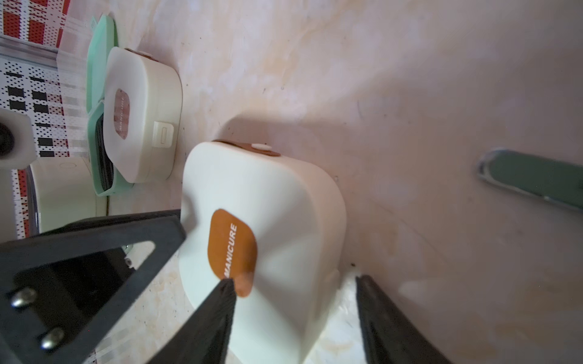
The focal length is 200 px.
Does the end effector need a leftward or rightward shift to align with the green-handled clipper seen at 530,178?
right
